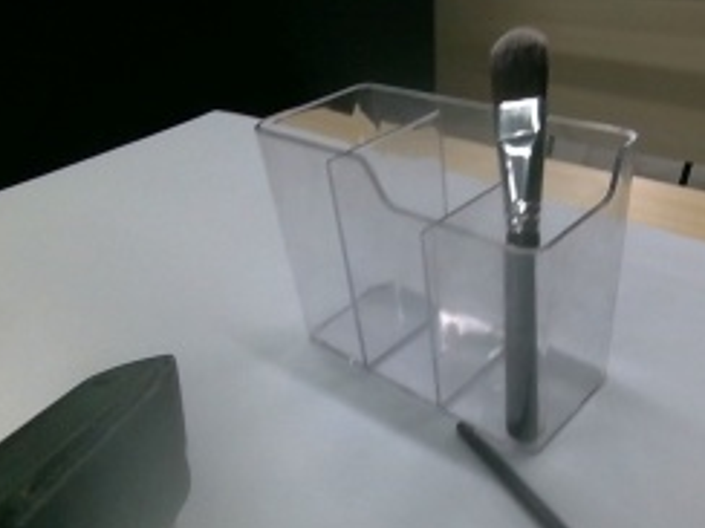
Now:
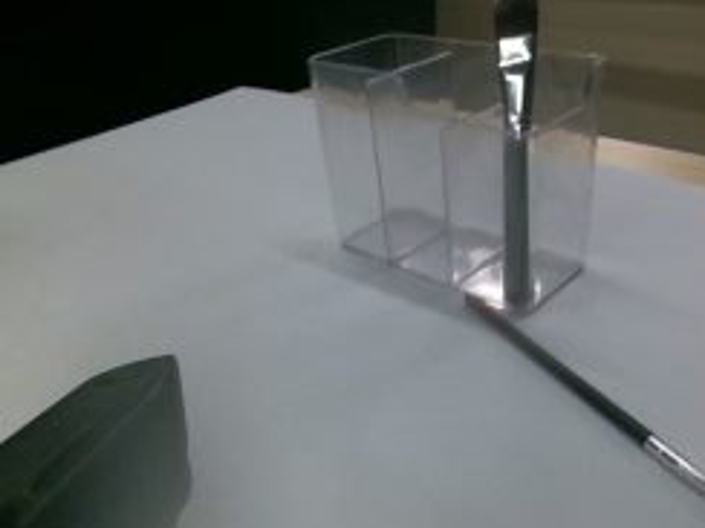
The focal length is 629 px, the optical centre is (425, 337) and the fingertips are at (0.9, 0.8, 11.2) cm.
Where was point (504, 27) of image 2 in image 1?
[504, 88]
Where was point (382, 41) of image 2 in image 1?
[355, 94]
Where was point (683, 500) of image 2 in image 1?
out of view
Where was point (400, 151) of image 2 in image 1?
[372, 240]
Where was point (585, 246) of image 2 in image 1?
[603, 354]
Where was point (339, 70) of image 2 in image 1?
[296, 140]
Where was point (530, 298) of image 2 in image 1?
[537, 432]
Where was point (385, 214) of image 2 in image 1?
[356, 300]
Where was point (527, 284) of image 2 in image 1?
[533, 413]
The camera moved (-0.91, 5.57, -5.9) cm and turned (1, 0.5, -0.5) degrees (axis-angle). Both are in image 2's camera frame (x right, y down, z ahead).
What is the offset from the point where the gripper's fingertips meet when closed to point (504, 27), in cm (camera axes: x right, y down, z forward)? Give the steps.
Match in image 1: (504, 88)
Lens distortion: small
Without the rotation = (504, 88) rotated by (-1, -0.5, 0.5) degrees = (500, 102)
Parallax in y = 102 − 27 = 75 px
Pixels from centre = 102 − 337 = -235 px
Depth = (focal length × move down − pixels from centre × move ahead) ÷ parallax = (629 × 5.57 − (-235) × (-5.9)) ÷ 75 = (3503.53 − 1386.5) ÷ 75 = 2117.03 ÷ 75 = 28.2 cm
Right of the camera ≈ 3.6 cm
Down from the camera ≈ -14.0 cm
Offset = (right, down, depth) − fingertips = (3.6, -14.0, 28.2) − (0.9, 0.8, 11.2) = (2.7, -14.8, 17.0) cm
Would closing now pinch that exact spot? no
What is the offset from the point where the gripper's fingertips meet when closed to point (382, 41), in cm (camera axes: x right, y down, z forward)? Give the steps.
Match in image 1: (355, 94)
Lens distortion: small
Without the rotation = (355, 94) rotated by (-1, -0.5, 0.5) degrees = (352, 106)
Parallax in y = 106 − 41 = 65 px
Pixels from centre = 106 − 337 = -231 px
Depth = (focal length × move down − pixels from centre × move ahead) ÷ parallax = (629 × 5.57 − (-231) × (-5.9)) ÷ 65 = (3503.53 − 1362.9) ÷ 65 = 2140.63 ÷ 65 = 32.9 cm
Right of the camera = (x − centre x) × depth ÷ focal length = (382 − 425) × 32.9 ÷ 629 = -2.2 cm
Down from the camera = (y − centre y) × depth ÷ focal length = (41 − 337) × 32.9 ÷ 629 = -15.5 cm
Offset = (right, down, depth) − fingertips = (-2.2, -15.5, 32.9) − (0.9, 0.8, 11.2) = (-3.1, -16.3, 21.7) cm
Would closing now pinch that exact spot? no
